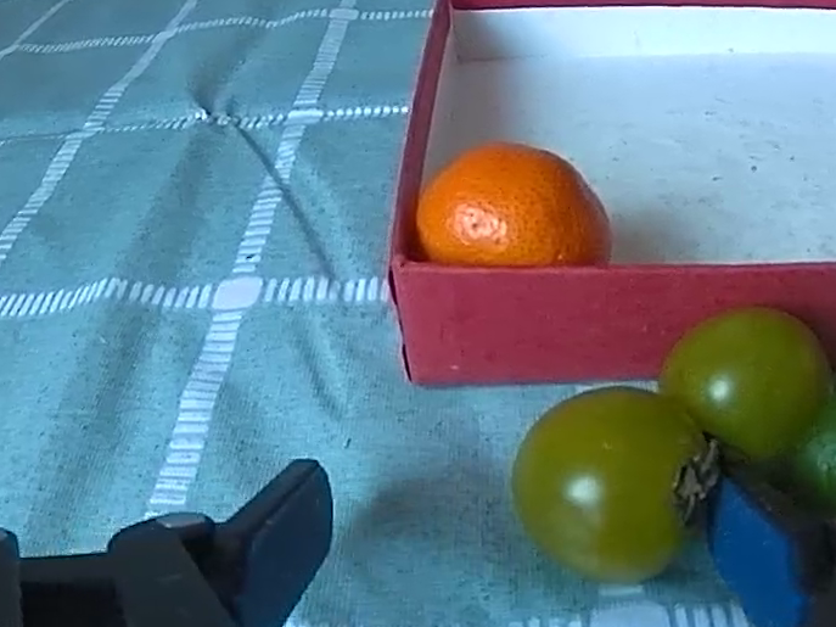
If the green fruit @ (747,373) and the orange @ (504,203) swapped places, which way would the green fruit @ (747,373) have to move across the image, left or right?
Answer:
left
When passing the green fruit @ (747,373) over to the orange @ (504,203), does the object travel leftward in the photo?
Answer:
yes
